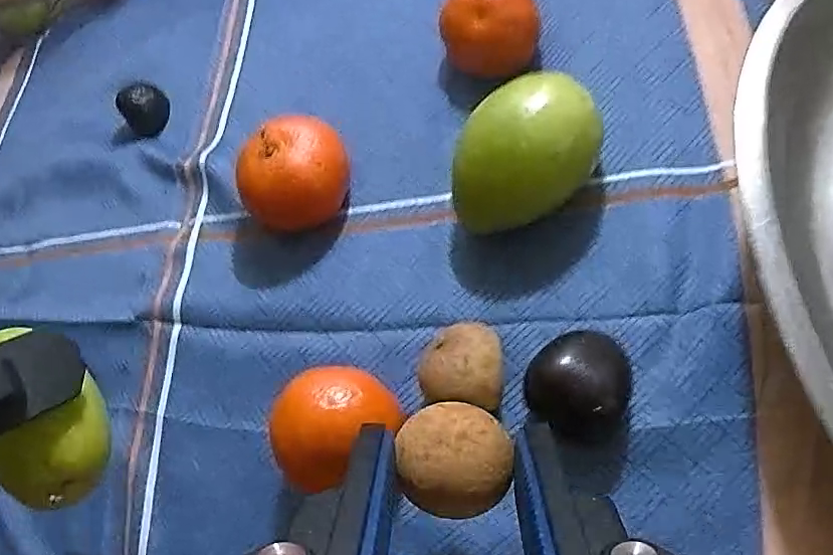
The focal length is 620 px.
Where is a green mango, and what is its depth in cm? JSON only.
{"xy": [531, 144], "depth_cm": 16.5}
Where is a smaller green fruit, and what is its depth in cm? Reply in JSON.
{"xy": [45, 461], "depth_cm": 11.8}
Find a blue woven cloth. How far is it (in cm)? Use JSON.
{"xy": [0, 198], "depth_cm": 28.3}
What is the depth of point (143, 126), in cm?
25.4
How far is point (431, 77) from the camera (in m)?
0.22
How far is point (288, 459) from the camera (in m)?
0.15
